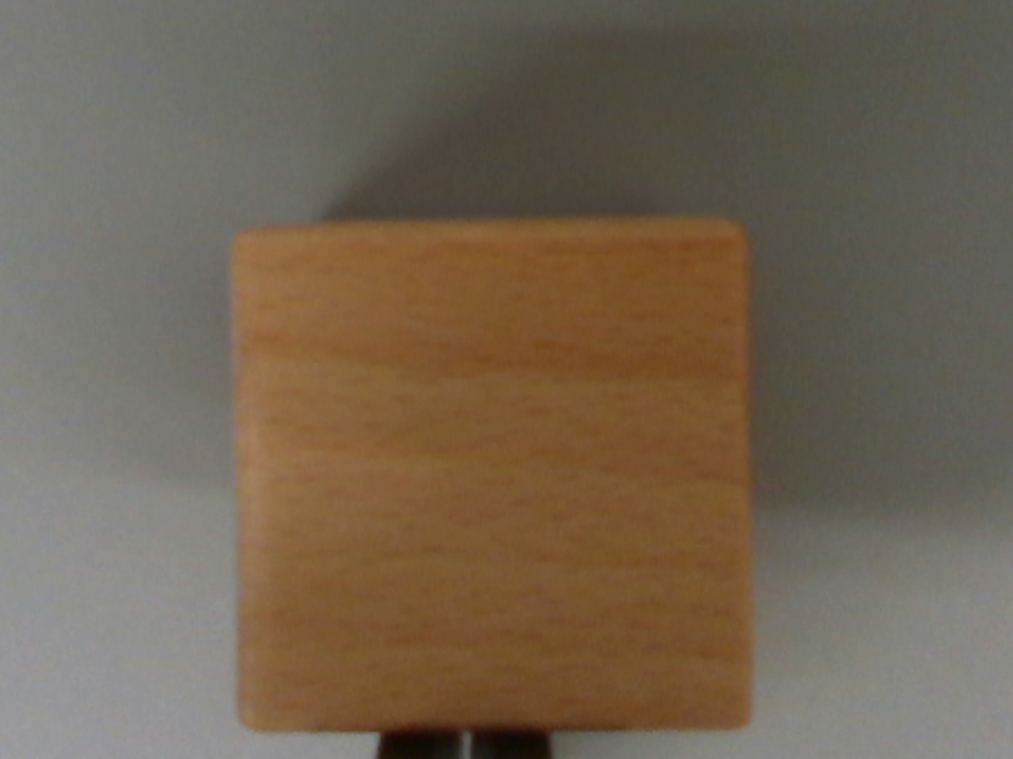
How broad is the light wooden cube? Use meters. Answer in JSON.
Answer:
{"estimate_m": 0.044}
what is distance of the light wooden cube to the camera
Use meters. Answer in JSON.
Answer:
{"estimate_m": 0.118}
